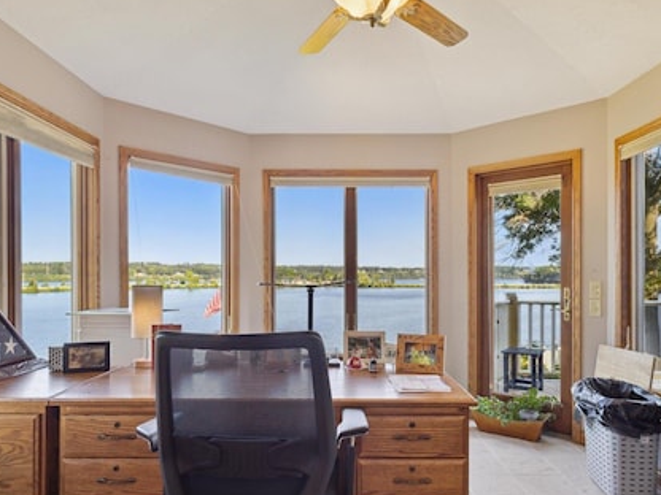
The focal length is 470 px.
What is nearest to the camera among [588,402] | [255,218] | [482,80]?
[588,402]

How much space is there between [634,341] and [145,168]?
361cm

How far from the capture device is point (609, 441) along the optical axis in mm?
2544

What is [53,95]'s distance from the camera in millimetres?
2796

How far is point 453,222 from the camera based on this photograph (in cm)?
402

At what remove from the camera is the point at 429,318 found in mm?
4014

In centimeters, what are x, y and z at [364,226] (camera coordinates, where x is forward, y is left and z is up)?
(414, -30, 18)

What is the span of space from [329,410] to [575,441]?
288cm

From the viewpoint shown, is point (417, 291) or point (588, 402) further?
point (417, 291)

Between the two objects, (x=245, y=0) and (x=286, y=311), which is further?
(x=286, y=311)

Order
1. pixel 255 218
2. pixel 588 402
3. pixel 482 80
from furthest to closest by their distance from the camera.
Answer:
pixel 255 218 > pixel 482 80 > pixel 588 402

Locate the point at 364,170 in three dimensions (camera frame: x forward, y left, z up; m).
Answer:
(4.06, -0.29, 0.64)

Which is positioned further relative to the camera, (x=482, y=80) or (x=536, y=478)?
(x=482, y=80)

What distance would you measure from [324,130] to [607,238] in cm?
232

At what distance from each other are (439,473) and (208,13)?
2.60m

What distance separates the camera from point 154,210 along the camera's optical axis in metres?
3.64

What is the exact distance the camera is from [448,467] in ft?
5.57

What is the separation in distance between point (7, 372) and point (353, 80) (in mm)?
2714

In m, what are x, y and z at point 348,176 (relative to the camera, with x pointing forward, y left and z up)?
(4.07, -0.16, 0.59)

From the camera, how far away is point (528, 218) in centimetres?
384

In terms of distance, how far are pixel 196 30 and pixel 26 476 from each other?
2.41m

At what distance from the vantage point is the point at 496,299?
12.9ft

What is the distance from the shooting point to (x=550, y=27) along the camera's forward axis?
2.79m
